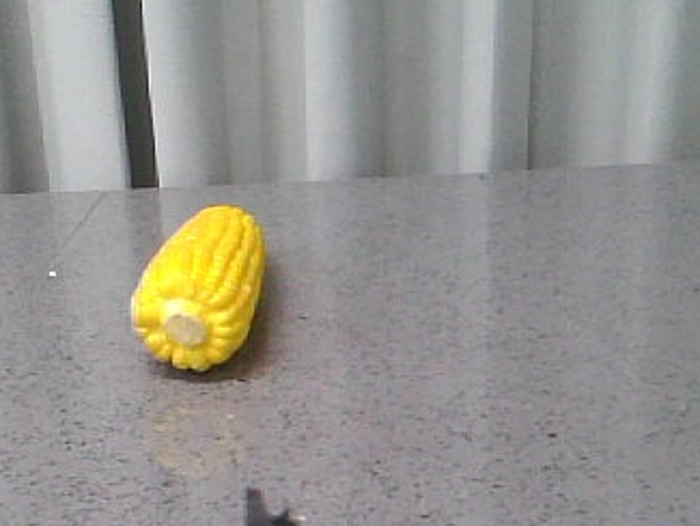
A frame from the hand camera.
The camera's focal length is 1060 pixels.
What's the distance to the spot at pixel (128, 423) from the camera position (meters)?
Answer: 0.400 m
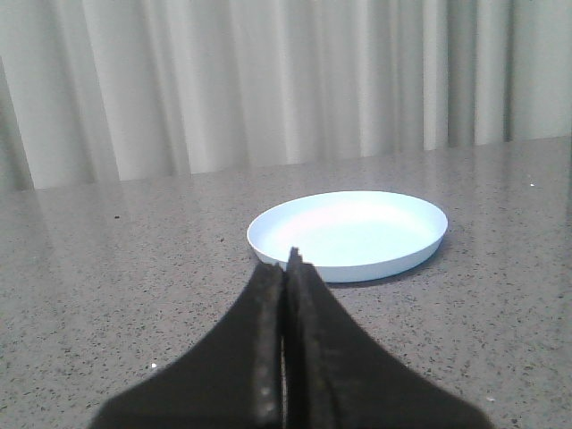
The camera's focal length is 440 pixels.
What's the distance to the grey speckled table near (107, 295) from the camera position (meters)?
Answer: 0.371 m
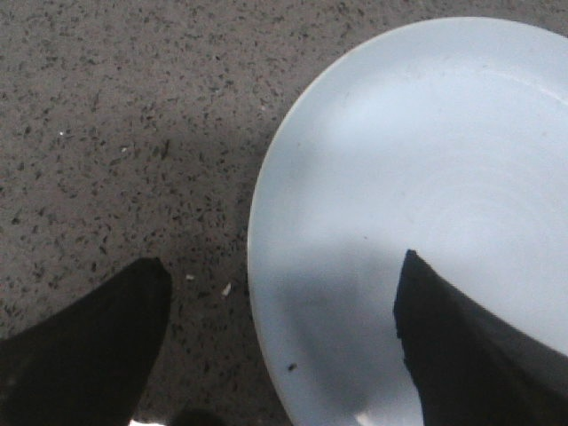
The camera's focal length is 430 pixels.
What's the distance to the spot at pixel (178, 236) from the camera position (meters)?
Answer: 0.162 m
